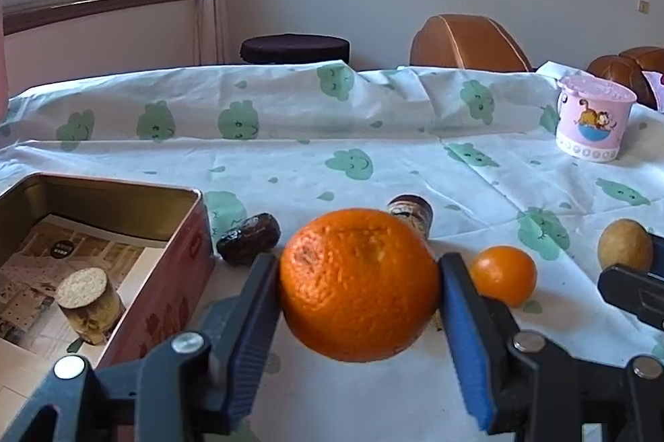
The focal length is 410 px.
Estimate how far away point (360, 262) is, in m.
0.103
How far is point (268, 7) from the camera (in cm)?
246.1
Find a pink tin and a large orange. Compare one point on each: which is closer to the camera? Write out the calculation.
Pink tin: pixel (592, 107), depth ≈ 41.3 cm
Large orange: pixel (361, 289), depth ≈ 9.9 cm
Comparison: 9.9 < 41.3
Answer: large orange
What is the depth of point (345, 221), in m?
0.113
